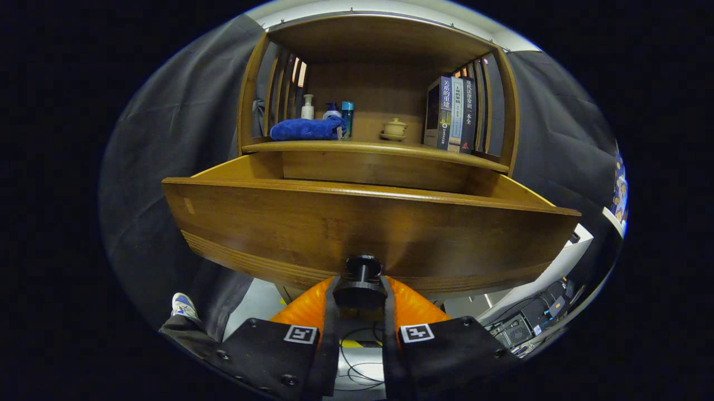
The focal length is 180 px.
In this image, the depth of pixel (x=315, y=261) is roughly 16 cm.
When pixel (x=478, y=265) and pixel (x=385, y=161) are compared by camera distance, the farther is pixel (x=385, y=161).
In camera coordinates, pixel (x=430, y=184) has a depth of 43 cm.
The distance from the camera to pixel (x=249, y=95) is 25 cm.
